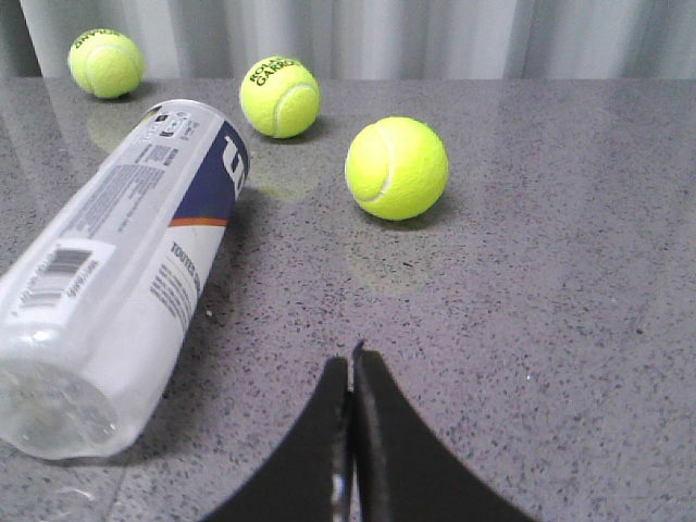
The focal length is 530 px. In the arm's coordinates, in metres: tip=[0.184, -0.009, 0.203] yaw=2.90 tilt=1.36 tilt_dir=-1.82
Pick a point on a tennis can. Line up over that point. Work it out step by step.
Tennis can: at (115, 271)
Where the gripper would land: below the image
Offset right in the image ≈ -0.091 m
Offset up in the image ≈ 0.088 m
Image right, in the arm's axes = (cos(yaw), sin(yaw)) = (cos(2.90), sin(2.90)) = (-0.971, 0.239)
Image up, in the arm's axes = (-sin(yaw), cos(yaw)) = (-0.239, -0.971)
Move = offset right · image right + offset up · image up = -0.091 · (-0.971, 0.239) + 0.088 · (-0.239, -0.971) = (0.067, -0.107) m
Goal = tip + move = (0.184, -0.009) + (0.067, -0.107) = (0.251, -0.116) m
Length of the move = √(0.067² + (-0.107)²) = 0.126 m
Lined up before the move (within 0.02 m)? 0.126 ≥ 0.02, so no
